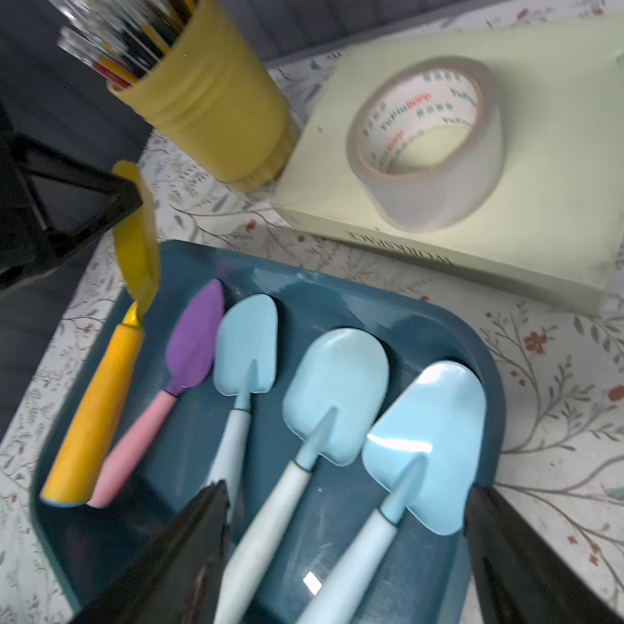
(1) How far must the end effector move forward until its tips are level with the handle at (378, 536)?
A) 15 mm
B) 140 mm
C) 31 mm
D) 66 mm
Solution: D
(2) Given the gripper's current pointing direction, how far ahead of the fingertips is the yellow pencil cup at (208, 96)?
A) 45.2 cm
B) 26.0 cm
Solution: B
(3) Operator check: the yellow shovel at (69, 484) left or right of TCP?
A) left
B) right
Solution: A
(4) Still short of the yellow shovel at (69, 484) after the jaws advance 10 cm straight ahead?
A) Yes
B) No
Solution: B
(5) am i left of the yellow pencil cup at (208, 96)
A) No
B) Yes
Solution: A
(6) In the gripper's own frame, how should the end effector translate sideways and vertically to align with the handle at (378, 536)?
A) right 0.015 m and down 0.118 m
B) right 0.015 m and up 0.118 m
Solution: A
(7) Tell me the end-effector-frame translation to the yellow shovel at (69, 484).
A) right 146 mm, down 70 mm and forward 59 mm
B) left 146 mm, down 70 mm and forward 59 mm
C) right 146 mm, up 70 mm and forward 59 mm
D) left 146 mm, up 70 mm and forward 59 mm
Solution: B
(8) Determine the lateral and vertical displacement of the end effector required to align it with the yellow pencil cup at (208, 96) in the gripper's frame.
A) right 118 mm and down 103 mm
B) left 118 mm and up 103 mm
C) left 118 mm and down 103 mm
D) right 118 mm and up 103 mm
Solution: B
